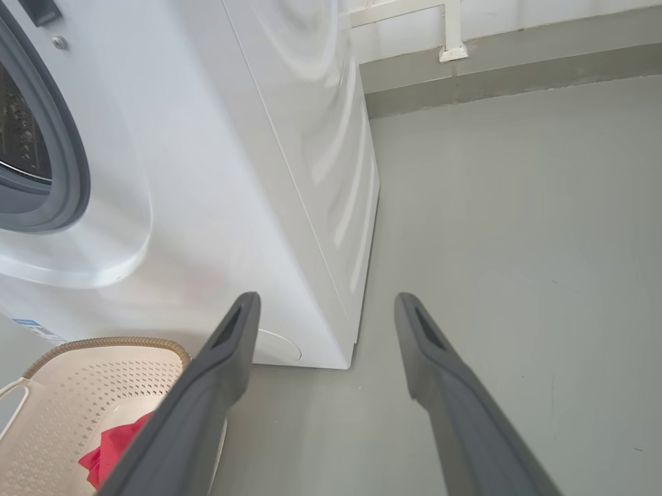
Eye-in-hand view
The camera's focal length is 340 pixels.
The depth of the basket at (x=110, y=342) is 431 mm.
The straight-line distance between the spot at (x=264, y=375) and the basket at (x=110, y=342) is 212 mm.
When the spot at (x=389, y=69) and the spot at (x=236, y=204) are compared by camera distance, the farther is the spot at (x=389, y=69).
